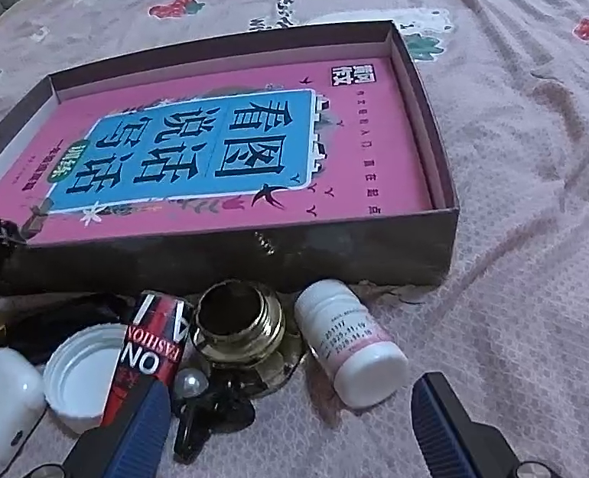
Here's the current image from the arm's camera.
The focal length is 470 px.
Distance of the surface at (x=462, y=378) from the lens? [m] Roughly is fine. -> About 0.16 meters
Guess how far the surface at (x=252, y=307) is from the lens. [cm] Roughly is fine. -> About 17 centimeters
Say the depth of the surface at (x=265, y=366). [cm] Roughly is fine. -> About 17 centimeters
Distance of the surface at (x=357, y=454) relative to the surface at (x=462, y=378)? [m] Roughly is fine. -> About 0.05 meters
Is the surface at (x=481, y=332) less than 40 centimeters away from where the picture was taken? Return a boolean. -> True
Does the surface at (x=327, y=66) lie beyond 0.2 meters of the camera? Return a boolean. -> True
